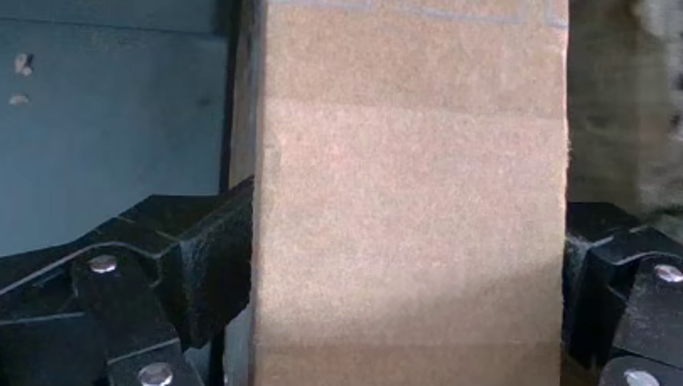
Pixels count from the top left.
<question>How far off is the cardboard box at pixel (408,149) from whoever took this picture?
a) 2.9 cm
b) 11.9 cm
c) 5.8 cm</question>
<answer>b) 11.9 cm</answer>
<question>From this vantage point, how far off is the spot at pixel (149,103)?
a) 34.8 cm
b) 22.6 cm
c) 82.7 cm
d) 53.6 cm</question>
<answer>a) 34.8 cm</answer>
<question>Find the distance between the cardboard box at pixel (408,149) and the spot at pixel (349,361).
a) 17.9 cm
b) 3.5 cm
c) 10.4 cm
d) 6.1 cm</question>
<answer>b) 3.5 cm</answer>
